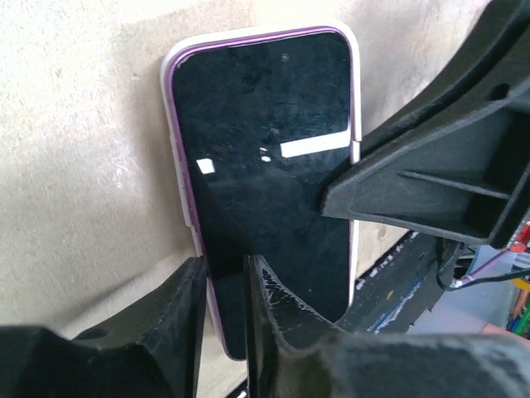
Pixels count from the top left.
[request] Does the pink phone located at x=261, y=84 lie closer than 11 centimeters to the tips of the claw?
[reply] Yes.
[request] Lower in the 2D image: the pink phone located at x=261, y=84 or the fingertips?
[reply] The fingertips.
